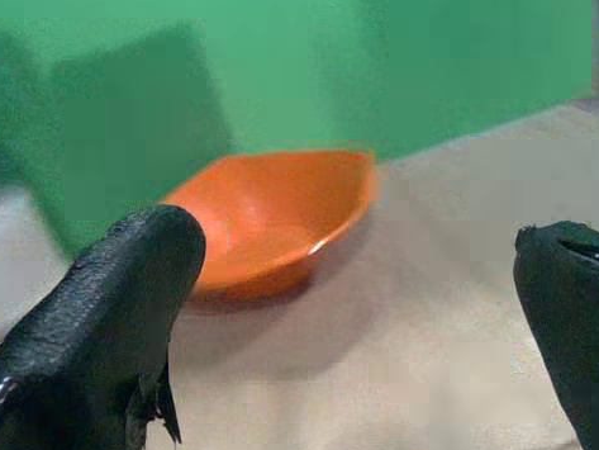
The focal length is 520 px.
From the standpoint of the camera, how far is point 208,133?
474 millimetres

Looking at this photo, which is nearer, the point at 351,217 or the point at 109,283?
the point at 109,283

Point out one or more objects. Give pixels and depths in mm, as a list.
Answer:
- bowl (271,213): 457 mm

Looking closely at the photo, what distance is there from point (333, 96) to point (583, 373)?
424 mm

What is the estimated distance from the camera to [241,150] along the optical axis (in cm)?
48.6

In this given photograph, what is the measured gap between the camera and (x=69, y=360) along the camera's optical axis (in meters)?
0.060

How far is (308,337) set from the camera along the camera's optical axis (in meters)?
0.321

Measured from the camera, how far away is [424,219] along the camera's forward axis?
0.407 m

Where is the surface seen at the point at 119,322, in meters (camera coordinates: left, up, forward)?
(0.023, -0.013, 0.069)

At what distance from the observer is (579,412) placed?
8.3 centimetres

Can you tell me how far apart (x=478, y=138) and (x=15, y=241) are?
42.6cm

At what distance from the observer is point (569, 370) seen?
85 mm

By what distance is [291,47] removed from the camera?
453 mm

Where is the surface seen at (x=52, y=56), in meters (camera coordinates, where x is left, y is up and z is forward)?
(0.204, 0.139, 0.424)

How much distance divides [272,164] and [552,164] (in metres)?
0.241

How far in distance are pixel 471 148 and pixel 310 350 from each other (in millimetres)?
286

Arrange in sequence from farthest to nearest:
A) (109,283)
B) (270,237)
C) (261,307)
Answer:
(270,237)
(261,307)
(109,283)
